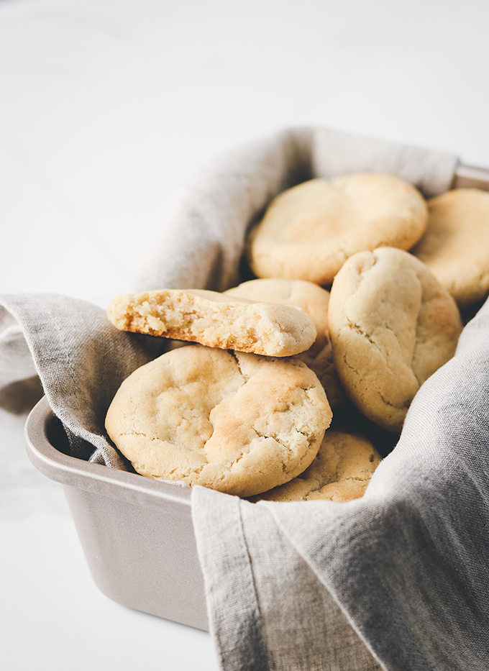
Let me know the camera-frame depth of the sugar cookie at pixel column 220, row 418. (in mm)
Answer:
It's about 275 mm away.
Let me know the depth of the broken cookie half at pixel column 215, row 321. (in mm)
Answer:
It's about 285 mm away.
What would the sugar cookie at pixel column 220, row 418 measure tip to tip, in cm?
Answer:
close to 7.2 cm
